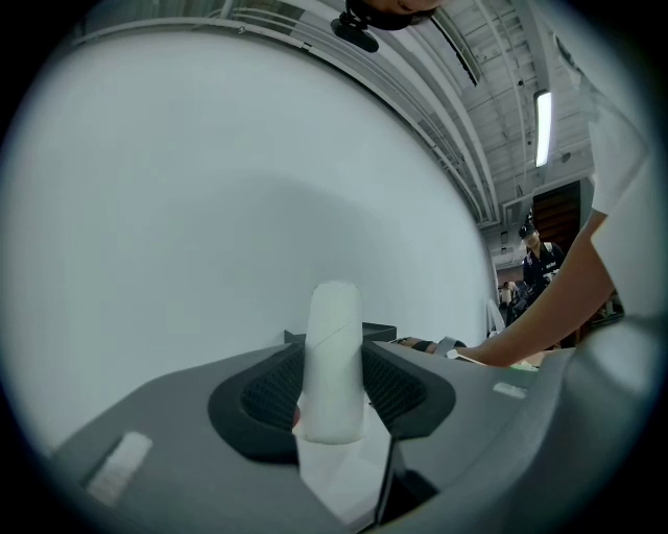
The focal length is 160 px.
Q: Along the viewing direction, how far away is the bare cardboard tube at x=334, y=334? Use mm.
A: 96
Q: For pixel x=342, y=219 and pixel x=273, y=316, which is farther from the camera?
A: pixel x=342, y=219
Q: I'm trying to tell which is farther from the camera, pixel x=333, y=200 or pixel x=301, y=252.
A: pixel x=333, y=200
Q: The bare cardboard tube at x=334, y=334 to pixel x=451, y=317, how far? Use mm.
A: 876
